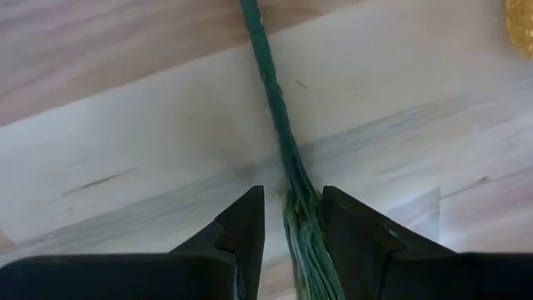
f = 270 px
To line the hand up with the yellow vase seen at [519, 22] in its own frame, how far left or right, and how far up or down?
7.7 centimetres right, 6.6 centimetres up

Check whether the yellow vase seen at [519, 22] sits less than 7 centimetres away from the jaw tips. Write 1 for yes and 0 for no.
0

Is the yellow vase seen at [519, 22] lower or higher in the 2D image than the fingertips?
higher

